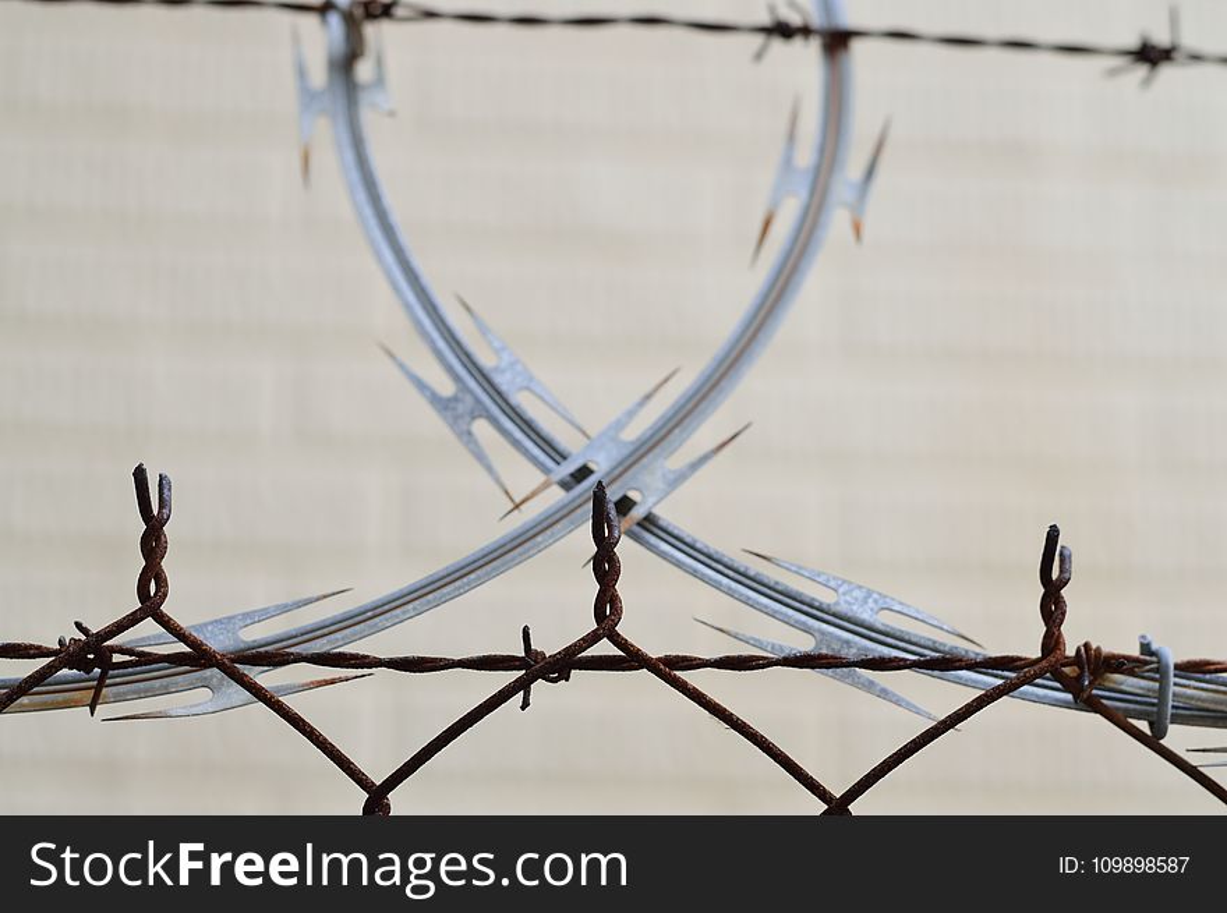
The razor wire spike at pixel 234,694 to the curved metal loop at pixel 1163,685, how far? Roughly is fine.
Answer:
17 centimeters
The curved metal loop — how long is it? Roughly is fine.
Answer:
2 centimeters
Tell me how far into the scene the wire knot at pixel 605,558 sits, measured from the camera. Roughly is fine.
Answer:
36 centimeters
